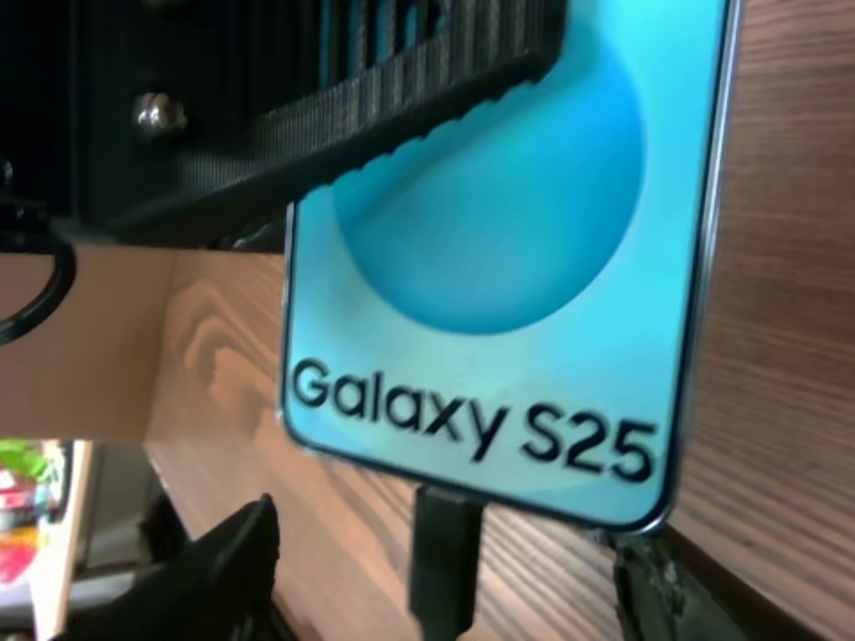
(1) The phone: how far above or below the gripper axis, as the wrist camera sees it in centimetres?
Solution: 4.3 cm up.
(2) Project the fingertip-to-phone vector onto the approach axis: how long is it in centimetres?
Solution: Approx. 1.2 cm.
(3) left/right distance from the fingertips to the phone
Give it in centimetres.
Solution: 0.8 cm right.
